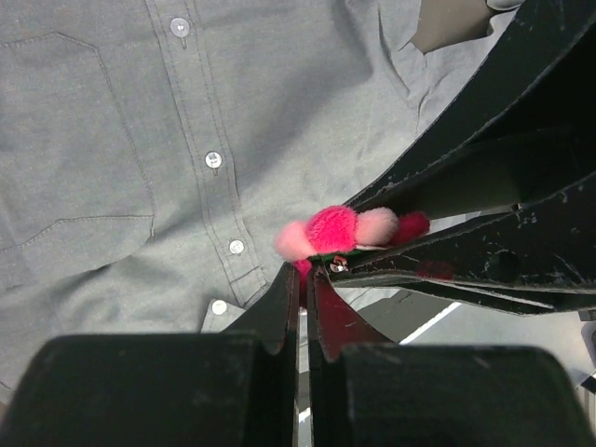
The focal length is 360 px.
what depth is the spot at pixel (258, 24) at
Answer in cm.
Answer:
25.5 cm
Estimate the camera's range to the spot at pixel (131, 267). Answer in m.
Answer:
0.261 m
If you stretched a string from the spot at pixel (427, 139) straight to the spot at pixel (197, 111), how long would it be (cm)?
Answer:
19.2 cm
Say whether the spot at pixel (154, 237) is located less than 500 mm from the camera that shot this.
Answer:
Yes
